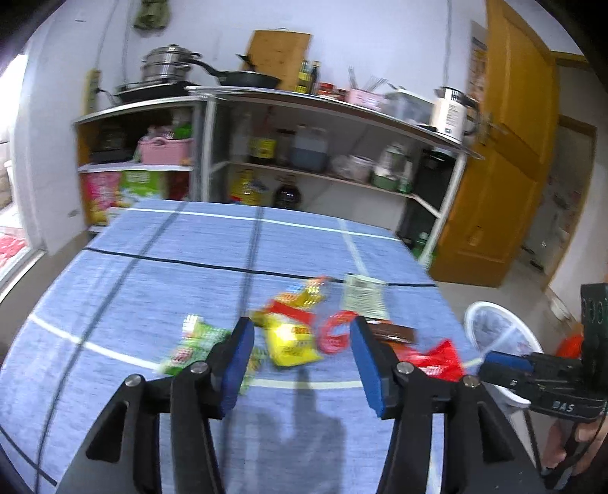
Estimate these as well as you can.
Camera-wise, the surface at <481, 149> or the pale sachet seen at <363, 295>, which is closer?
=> The pale sachet seen at <363, 295>.
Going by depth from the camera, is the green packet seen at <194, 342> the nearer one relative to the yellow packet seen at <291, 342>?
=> Yes.
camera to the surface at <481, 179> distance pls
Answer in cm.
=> Around 84.7 cm.
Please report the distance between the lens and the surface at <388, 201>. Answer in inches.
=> Around 50.9 in.
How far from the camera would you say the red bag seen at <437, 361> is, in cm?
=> Around 19.4 cm.
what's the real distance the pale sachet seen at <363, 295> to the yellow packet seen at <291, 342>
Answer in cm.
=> Around 14.5 cm.
